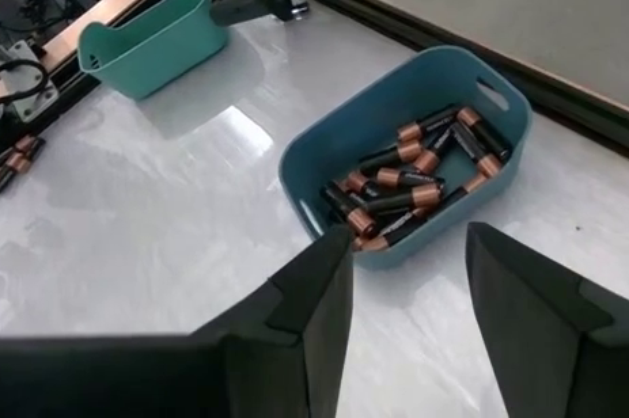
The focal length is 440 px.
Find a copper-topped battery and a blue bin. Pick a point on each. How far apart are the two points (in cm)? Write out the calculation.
Copper-topped battery: at (439, 120), depth ≈ 33.3 cm
Blue bin: at (439, 79), depth ≈ 32.5 cm
Difference across the image ≈ 2.9 cm
Depth difference = 33.3 - 32.5 = 0.8 cm
Straight-line distance = √(difference across the image² + depth difference²) = √(2.9² + 0.8²) = 3.0 cm
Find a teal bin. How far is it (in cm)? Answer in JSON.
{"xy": [136, 56], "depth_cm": 44.1}
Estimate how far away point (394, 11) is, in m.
0.42
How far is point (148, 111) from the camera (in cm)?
48.0
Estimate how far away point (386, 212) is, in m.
0.30
